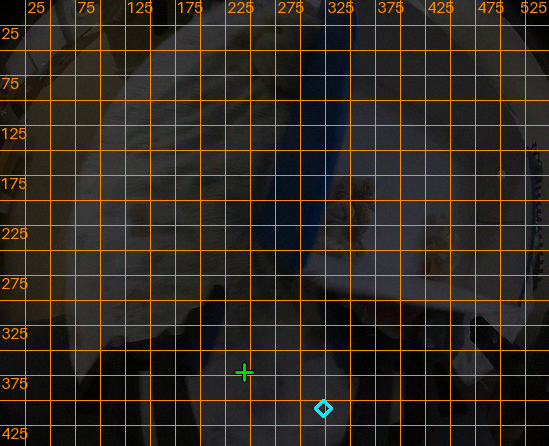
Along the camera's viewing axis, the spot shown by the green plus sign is 5 inches out.
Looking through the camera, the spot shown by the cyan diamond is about 5 inches away.
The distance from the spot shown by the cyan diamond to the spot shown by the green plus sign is 3 inches.
